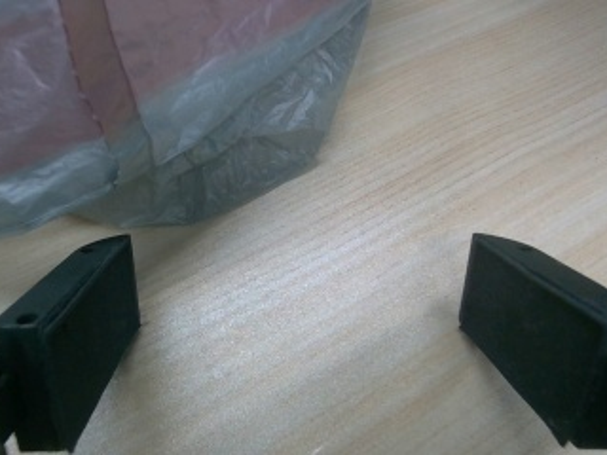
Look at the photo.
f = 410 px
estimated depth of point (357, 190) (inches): 5.0
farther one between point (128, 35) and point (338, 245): point (338, 245)
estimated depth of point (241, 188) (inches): 4.6
